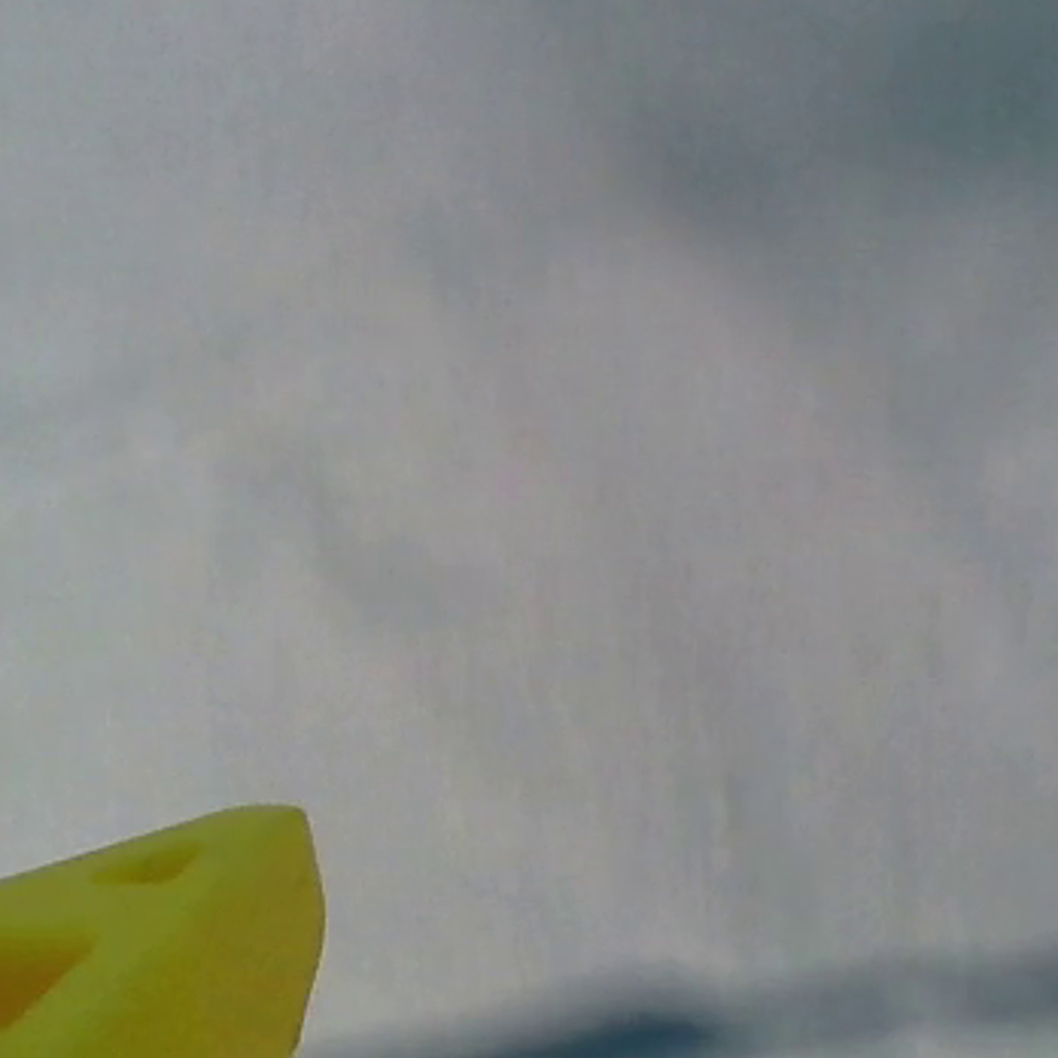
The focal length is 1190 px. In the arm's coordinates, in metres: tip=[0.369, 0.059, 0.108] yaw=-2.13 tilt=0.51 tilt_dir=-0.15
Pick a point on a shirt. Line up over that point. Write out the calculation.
Shirt: pixel (694, 354)
Where the gripper would land: (846, 647)
Gap right in the picture ≈ -0.023 m
Gap up in the picture ≈ 0.046 m
Picture right, in the arm's axes = (cos(yaw), sin(yaw)) = (cos(-2.13), sin(-2.13)) = (-0.531, -0.848)
Picture up, in the arm's axes = (-sin(yaw), cos(yaw)) = (0.848, -0.531)
Move = gap right × picture right + gap up × picture up = -0.023 × (-0.531, -0.848) + 0.046 × (0.848, -0.531) = (0.051, -0.005) m
Target = tip + move = (0.369, 0.059) + (0.051, -0.005) = (0.420, 0.054) m
Distance to move = √(0.051² + (-0.005)²) = 0.051 m
Lined up before the move (within 0.02 m)? 0.051 ≥ 0.02, so no
